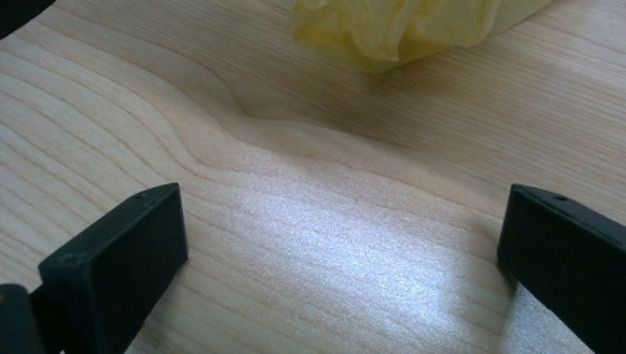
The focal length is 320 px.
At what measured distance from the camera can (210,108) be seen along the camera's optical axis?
0.398 feet

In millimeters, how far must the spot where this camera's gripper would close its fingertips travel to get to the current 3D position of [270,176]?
24

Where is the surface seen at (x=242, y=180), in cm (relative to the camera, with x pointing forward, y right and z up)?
(10.8, -2.3, -0.1)

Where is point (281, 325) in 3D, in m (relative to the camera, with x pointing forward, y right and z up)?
(0.089, -0.009, -0.041)

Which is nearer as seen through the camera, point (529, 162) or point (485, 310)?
point (485, 310)

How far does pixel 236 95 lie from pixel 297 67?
27 millimetres

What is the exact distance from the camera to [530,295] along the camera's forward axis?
3.61 inches

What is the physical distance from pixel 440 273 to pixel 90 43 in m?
0.164

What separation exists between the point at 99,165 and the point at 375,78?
0.106m

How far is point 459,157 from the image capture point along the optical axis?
112 mm

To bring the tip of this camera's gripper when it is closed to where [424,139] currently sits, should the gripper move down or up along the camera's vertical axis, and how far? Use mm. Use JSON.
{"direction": "up", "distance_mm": 20}

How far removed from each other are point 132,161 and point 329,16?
8.3 centimetres

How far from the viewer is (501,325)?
0.290 ft

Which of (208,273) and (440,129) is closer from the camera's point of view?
(208,273)

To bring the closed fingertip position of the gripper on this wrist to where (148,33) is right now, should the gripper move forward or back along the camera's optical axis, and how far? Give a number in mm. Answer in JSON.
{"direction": "forward", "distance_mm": 27}

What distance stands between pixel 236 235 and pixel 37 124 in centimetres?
8.9

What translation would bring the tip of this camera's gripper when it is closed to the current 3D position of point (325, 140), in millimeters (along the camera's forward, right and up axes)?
(2, -4, 19)

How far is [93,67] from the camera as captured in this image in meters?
0.131

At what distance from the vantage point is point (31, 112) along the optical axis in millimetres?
121

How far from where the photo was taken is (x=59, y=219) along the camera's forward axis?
0.336ft

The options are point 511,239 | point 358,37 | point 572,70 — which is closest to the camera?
point 511,239

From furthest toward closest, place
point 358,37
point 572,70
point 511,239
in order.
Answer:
point 572,70 > point 358,37 > point 511,239

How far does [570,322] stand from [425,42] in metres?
0.086

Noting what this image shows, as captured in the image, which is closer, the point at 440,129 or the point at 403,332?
the point at 403,332

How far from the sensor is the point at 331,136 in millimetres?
116

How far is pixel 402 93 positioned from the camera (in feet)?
0.406

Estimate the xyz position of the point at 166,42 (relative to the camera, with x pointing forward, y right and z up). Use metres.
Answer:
(0.137, -0.063, 0.058)
